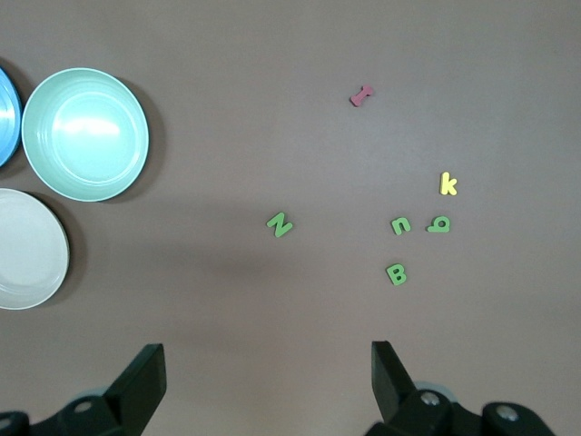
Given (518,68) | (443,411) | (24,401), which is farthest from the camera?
(24,401)

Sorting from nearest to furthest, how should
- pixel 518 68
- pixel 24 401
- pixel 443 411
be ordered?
pixel 443 411, pixel 518 68, pixel 24 401

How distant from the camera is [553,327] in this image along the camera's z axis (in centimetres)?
54.9

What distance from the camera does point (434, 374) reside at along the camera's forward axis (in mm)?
572

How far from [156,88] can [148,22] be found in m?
0.097

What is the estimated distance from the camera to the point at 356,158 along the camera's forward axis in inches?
21.00

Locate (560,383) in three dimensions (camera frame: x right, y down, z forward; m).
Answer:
(0.432, 0.265, 0.561)

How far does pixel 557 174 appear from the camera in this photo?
0.518 meters

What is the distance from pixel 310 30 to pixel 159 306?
0.496 meters

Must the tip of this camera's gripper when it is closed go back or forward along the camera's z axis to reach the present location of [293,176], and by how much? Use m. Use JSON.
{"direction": "forward", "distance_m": 0.378}

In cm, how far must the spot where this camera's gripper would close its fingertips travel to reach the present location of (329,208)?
39.5

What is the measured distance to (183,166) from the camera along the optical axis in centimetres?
55.0

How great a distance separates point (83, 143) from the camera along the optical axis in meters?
0.549

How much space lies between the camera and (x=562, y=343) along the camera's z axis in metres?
0.552

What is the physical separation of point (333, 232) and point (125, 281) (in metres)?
0.353

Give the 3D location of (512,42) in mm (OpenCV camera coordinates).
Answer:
(315, -254, 498)

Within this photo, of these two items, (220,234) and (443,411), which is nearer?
(443,411)

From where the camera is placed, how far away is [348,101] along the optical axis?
523 millimetres

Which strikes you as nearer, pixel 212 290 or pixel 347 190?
pixel 347 190

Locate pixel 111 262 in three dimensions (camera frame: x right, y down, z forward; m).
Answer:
(-0.301, 0.072, 0.580)

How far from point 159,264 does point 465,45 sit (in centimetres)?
57.4

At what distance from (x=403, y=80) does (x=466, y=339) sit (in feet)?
1.366

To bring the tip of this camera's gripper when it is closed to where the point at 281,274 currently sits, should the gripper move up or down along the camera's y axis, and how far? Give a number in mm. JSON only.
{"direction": "down", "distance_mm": 29}

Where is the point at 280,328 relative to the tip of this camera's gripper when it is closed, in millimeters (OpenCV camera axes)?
(-9, 119, 413)

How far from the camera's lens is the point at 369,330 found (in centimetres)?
56.8

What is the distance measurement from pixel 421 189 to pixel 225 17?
0.390m

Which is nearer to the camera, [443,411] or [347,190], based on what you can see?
[443,411]
